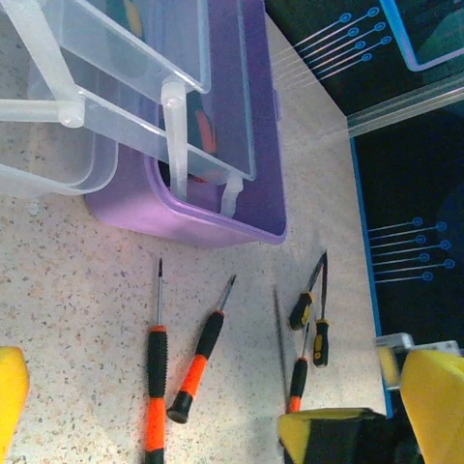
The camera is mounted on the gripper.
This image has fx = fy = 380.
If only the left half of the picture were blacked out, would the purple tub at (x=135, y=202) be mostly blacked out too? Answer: yes
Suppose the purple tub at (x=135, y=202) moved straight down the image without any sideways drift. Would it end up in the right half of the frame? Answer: no
